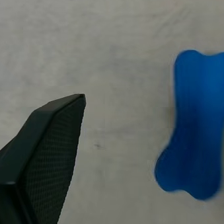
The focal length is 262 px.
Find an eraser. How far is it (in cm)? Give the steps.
Pixel: (199, 122)
Edge pixels: (185, 191), (210, 55)
Size in the image = √((210 - 185)² + (191 - 55)²) = 138 px
Real size ≈ 6.8 cm
Depth = focal length × real size / size in the image = 262 × 6.8 / 138 = 12.9 cm
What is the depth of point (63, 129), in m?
0.08
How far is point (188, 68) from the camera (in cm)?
13.8
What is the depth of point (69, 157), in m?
0.08
